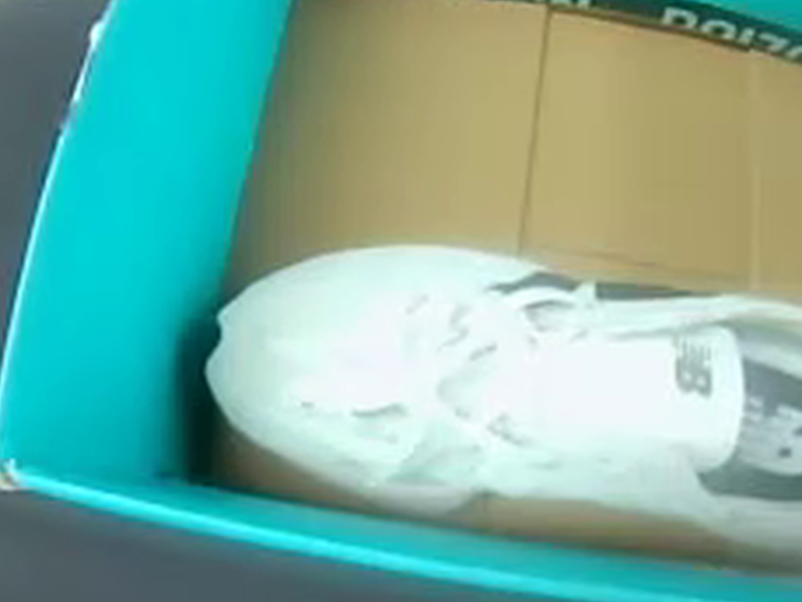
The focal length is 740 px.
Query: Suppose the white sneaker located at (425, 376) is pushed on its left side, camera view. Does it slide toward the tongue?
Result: yes
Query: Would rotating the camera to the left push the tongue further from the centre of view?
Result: yes
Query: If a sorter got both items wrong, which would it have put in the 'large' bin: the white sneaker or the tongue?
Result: the tongue
